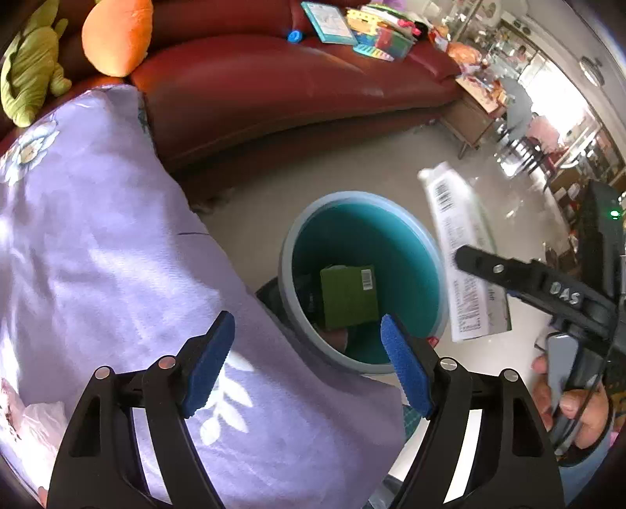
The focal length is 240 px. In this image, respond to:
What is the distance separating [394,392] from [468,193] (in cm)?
20.7

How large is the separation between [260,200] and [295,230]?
0.568 m

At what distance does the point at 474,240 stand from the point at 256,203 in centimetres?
71.7

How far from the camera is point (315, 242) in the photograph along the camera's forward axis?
0.362 metres

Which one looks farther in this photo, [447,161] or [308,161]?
[447,161]

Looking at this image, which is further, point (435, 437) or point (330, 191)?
point (330, 191)

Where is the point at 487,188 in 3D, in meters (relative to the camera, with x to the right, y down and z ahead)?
(1.371, -0.503, 1.394)

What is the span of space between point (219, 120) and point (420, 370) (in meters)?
0.499

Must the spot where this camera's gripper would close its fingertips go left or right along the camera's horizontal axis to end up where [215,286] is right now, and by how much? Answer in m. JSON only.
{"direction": "left", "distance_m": 0.062}

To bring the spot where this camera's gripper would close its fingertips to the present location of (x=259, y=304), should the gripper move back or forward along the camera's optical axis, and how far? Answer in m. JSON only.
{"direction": "forward", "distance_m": 0.065}

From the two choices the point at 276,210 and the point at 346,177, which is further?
the point at 346,177

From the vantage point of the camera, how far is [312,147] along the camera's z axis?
2.354 ft

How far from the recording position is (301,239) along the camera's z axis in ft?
1.015

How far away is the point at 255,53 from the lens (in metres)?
0.484

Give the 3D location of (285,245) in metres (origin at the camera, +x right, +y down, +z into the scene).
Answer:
(-0.022, -0.010, 0.253)

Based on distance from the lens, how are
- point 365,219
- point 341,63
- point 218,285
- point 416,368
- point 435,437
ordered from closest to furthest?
point 435,437 → point 416,368 → point 218,285 → point 365,219 → point 341,63

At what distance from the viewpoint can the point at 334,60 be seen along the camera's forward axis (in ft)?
1.896

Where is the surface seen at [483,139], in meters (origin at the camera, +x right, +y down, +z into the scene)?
(1.273, -0.831, 1.232)

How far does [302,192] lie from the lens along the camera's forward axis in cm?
85.1

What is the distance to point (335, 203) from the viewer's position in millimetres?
306

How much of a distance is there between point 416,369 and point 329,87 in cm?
66.8

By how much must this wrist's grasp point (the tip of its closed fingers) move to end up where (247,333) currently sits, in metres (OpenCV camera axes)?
(-0.039, 0.018, 0.022)

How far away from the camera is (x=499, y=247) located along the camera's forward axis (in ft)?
3.668

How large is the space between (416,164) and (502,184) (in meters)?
1.228

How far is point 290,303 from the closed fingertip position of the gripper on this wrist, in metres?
0.099

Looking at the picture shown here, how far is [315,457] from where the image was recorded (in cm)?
12.2

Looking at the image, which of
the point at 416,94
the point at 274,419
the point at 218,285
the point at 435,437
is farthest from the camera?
the point at 416,94
